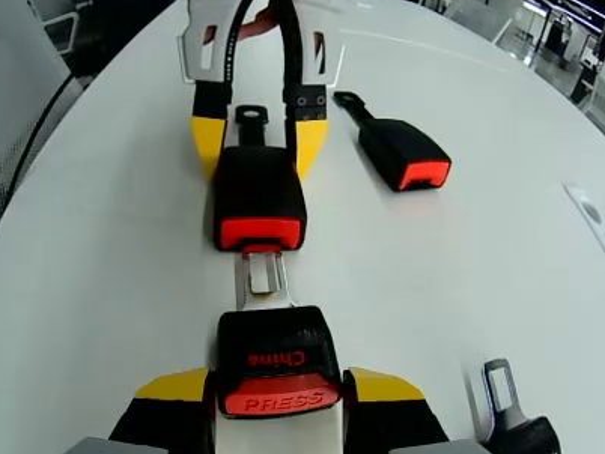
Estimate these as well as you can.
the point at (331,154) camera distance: 25 cm
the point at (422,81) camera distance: 40 cm
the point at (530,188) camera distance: 28 cm
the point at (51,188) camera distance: 19 cm
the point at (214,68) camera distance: 16 cm
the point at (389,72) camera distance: 40 cm
